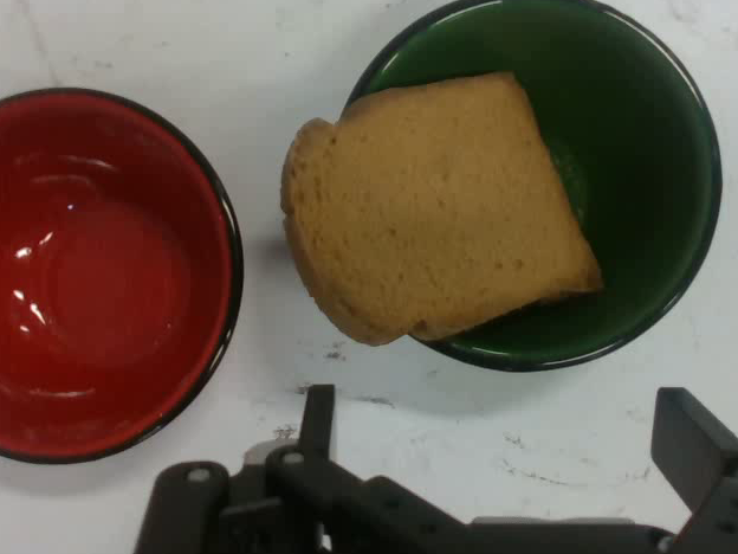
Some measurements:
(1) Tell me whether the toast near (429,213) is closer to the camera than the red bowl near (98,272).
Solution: yep
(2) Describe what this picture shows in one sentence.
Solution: A slice of bread rests partly inside a green bowl beside a red bowl on a scuffed white surface, with a black gripper open at the bottom edge.
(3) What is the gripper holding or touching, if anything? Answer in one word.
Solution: Nothing
